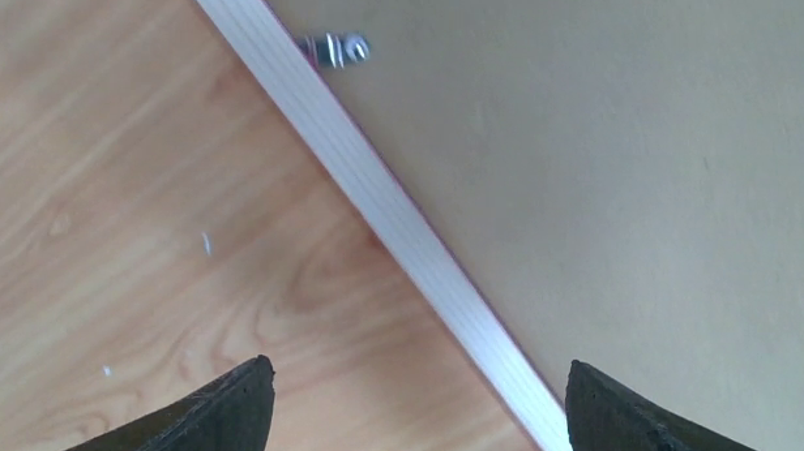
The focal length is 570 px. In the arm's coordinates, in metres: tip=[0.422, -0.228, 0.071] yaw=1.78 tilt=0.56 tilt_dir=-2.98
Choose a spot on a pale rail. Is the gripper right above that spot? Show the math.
Pale rail: pixel (383, 197)
Where the gripper would land: (413, 303)
Error right in the picture ≈ -0.010 m
Error up in the picture ≈ 0.040 m
Picture right, in the arm's axes = (cos(yaw), sin(yaw)) = (cos(1.78), sin(1.78)) = (-0.208, 0.978)
Picture up, in the arm's axes = (-sin(yaw), cos(yaw)) = (-0.978, -0.208)
Move = error right * picture right + error up * picture up = -0.010 * (-0.208, 0.978) + 0.040 * (-0.978, -0.208) = (-0.037, -0.018) m
Target = tip + move = (0.422, -0.228) + (-0.037, -0.018) = (0.385, -0.246) m
Length of the move = sqrt((-0.037)^2 + (-0.018)^2) = 0.041 m
Lined up (within 0.02 m)? 0.041 >= 0.02, so no
